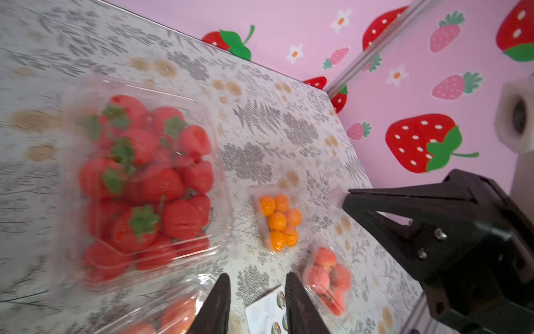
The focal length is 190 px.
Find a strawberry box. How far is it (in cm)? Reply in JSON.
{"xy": [147, 219], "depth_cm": 18.2}
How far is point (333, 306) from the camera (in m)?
0.301
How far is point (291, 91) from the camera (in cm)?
58.6
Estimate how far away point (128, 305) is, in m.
0.191
